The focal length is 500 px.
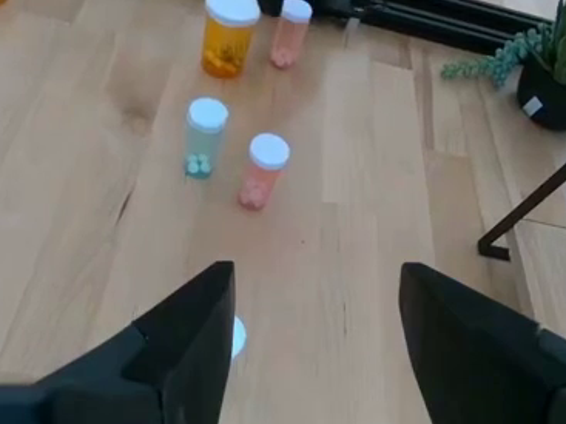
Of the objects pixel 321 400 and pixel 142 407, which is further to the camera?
pixel 321 400

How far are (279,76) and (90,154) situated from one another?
191 millimetres

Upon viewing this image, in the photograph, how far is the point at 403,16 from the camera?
0.541m

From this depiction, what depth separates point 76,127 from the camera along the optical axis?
1.247 ft

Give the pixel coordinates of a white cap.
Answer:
[233, 336]

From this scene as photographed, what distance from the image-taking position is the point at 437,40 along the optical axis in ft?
1.830

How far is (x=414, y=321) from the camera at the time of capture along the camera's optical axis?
0.327ft

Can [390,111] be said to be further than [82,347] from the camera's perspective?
Yes

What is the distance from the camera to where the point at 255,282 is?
0.346 metres

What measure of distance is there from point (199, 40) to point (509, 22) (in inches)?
14.48

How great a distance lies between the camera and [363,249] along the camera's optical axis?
0.383 meters

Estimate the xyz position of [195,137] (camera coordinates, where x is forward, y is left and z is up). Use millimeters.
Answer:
(343, 61, 51)

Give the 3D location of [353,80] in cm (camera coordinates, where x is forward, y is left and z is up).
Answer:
(49.0, -6.9, 12.8)

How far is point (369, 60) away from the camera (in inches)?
20.18

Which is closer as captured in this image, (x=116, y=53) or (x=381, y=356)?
(x=381, y=356)

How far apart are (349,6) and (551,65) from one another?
0.671 ft

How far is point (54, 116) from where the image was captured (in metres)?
0.381

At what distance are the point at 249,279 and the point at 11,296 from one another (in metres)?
0.150
